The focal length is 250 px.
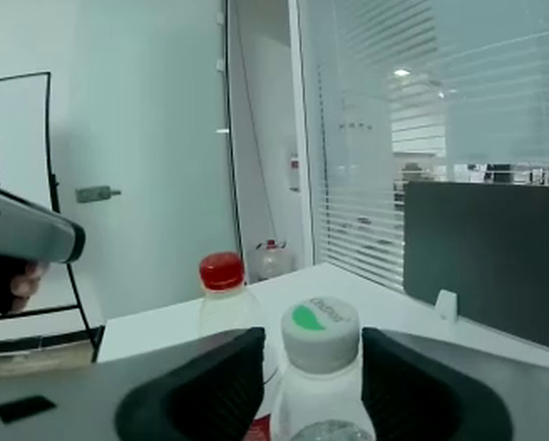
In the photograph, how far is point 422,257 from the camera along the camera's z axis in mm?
430

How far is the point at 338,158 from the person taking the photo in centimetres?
69.4

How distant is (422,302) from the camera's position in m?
0.45

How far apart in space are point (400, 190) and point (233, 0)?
6.096ft

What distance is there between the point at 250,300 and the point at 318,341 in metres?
0.10

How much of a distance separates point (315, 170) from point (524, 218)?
588 millimetres

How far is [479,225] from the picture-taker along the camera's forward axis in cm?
32.2

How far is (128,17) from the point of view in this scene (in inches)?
46.73

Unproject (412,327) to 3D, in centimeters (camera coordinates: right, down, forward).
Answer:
(23.9, 19.4, 38.9)

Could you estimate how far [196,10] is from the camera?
1.36 m

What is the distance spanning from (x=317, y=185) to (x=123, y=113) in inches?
48.17

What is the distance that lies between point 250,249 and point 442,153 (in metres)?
1.67

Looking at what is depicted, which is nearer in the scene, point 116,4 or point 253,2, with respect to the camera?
point 116,4

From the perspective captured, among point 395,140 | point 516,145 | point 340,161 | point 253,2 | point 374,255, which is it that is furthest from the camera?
point 253,2

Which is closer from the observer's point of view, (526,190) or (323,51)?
(526,190)

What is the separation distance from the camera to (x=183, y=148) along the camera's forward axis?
4.801 feet

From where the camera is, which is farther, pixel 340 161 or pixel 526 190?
pixel 340 161

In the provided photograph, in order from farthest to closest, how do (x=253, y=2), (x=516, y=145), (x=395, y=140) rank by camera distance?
(x=253, y=2) > (x=395, y=140) > (x=516, y=145)

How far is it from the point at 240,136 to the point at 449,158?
165.4 centimetres

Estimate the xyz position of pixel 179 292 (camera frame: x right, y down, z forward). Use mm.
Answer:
(-596, 451, 1540)

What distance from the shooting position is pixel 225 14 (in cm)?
144.4

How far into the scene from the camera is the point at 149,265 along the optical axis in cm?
144.1

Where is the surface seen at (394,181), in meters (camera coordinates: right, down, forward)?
(0.276, -0.088, 0.538)
